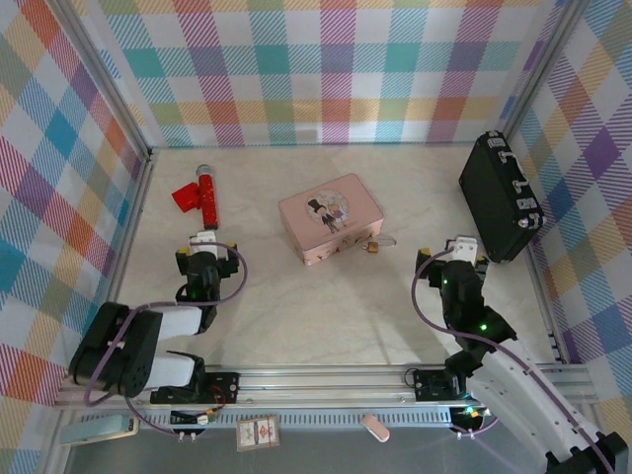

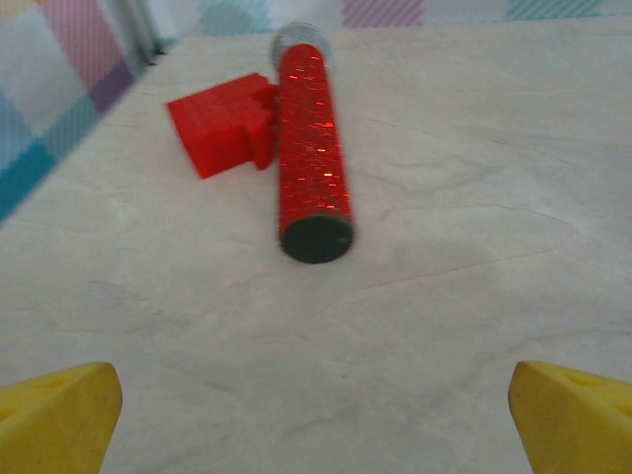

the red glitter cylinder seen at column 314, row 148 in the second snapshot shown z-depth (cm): 22.1
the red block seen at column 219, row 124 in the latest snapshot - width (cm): 6.4
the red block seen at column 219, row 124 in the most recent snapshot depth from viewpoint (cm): 25.7
